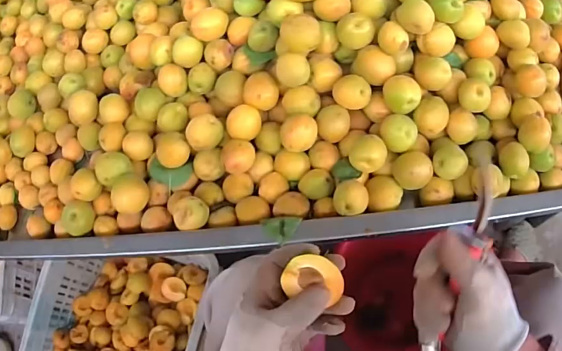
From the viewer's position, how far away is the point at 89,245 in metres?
0.483

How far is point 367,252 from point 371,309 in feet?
0.426

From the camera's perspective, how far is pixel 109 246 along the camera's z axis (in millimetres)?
472

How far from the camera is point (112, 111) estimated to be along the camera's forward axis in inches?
21.42

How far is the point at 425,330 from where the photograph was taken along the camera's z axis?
0.294m

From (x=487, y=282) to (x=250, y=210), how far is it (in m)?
0.309

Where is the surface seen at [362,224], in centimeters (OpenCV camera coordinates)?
(9.4, 5.7, 45.1)

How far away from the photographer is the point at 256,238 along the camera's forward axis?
44.8cm

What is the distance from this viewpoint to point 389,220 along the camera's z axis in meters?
0.452

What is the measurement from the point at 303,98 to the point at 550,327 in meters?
0.428

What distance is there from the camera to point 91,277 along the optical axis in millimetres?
794

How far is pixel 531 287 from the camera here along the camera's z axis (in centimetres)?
41.4

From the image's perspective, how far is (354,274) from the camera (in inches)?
31.73

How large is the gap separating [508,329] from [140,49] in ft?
1.935

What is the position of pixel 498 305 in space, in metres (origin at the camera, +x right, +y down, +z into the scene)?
(0.162, 0.097, 0.253)

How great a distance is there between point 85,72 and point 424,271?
2.065 feet

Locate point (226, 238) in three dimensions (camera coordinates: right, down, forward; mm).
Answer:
(-63, 72, 450)
